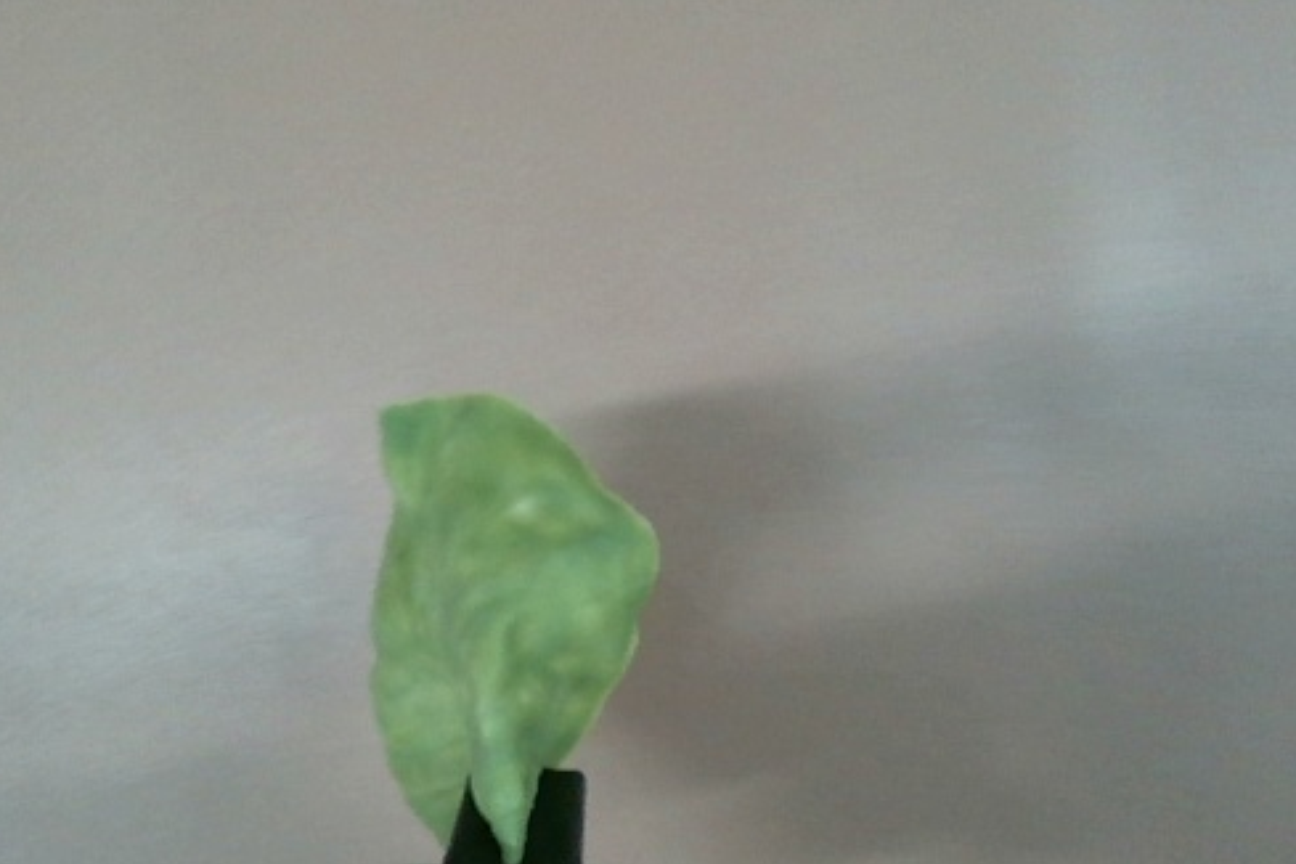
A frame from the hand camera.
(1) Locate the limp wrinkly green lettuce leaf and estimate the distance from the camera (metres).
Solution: (510, 621), 0.144 metres
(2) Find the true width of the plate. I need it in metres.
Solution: Not visible.
